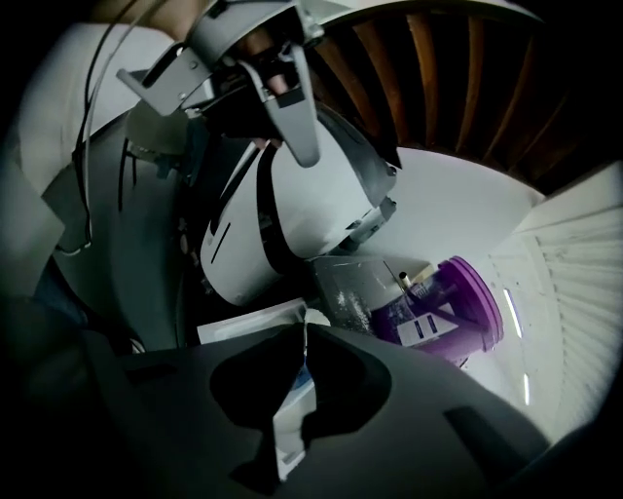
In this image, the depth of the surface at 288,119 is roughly 8.4 cm.
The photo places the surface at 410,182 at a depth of 116.5 cm.
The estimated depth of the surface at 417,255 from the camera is 119.3 cm.
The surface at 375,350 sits 6.3 cm from the camera.
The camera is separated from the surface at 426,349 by 14.4 cm.
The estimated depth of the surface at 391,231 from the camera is 132.2 cm.
